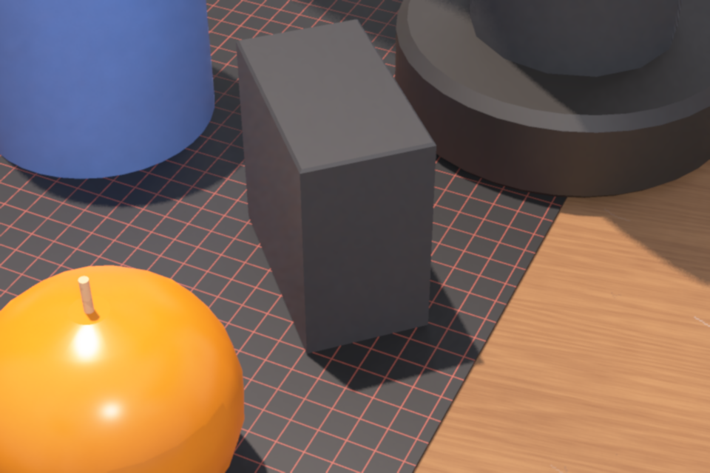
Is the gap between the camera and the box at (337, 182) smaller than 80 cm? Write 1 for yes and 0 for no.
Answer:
1
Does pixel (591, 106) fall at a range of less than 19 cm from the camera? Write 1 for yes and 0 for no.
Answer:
0
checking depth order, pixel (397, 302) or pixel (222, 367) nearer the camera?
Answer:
That's pixel (222, 367).
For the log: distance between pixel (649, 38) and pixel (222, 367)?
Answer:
Roughly 20.5 cm.
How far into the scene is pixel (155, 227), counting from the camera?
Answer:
45.0 cm from the camera.
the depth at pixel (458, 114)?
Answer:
The depth is 45.4 cm.
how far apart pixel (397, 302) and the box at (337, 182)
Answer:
5.4 cm
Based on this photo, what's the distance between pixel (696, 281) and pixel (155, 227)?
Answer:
Best guess: 17.9 cm.
